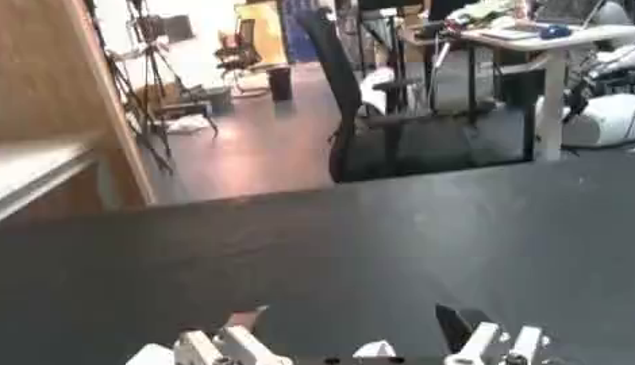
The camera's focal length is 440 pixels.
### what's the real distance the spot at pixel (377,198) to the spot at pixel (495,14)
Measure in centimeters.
Close to 183.7 centimeters.

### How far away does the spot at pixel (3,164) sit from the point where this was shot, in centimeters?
Roughly 111.9 centimeters from the viewpoint.

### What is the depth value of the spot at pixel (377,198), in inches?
I'd estimate 21.4 inches.

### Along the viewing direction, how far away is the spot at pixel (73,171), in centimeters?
I'd estimate 113.4 centimeters.

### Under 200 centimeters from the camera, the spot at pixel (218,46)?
No.

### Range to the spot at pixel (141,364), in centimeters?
It's 31.8 centimeters away.

